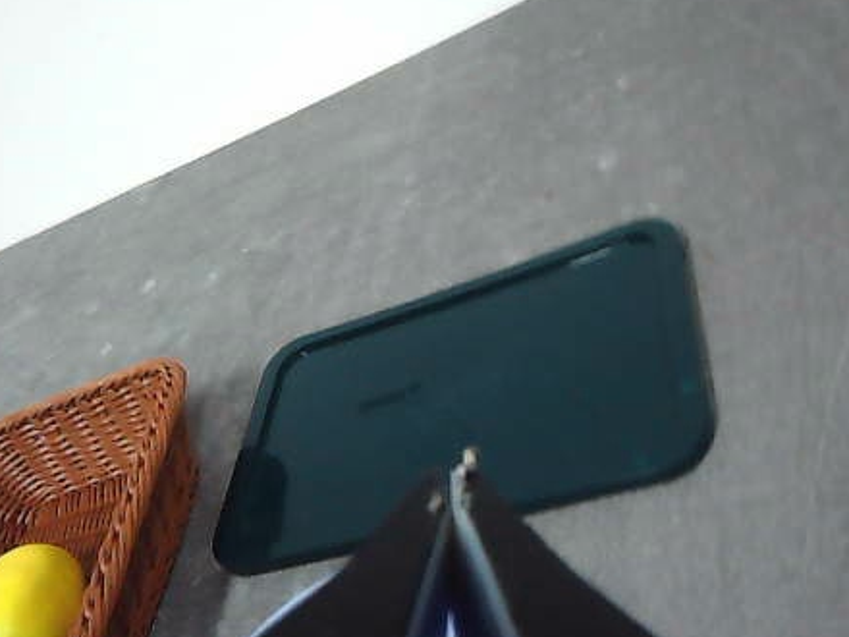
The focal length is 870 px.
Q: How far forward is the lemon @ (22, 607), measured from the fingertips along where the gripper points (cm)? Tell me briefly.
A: Around 23.9 cm to go.
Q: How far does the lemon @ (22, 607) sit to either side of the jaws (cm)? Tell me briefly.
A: My estimate is 20.7 cm left.
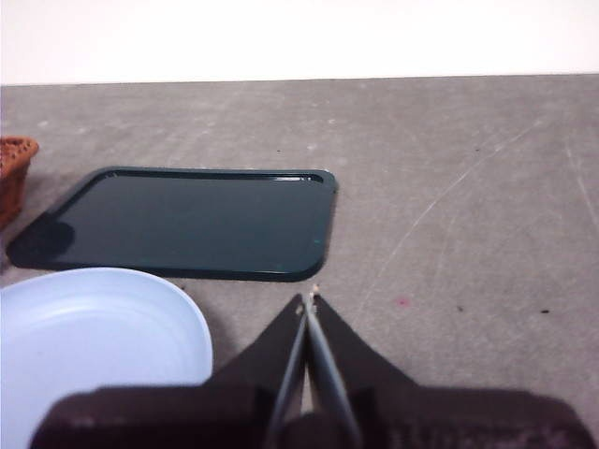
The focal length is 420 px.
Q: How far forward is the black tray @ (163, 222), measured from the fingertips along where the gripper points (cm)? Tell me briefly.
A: Around 24.7 cm to go.
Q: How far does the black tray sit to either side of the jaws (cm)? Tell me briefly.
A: My estimate is 12.8 cm left.
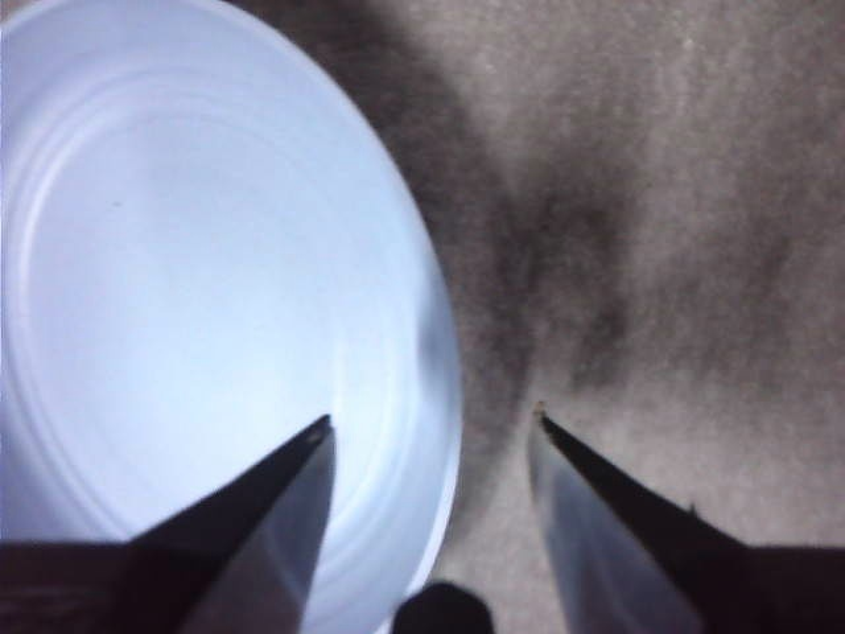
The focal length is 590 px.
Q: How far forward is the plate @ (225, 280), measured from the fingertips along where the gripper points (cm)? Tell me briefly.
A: Around 6.0 cm to go.
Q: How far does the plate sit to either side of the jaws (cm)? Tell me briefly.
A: My estimate is 6.1 cm left.
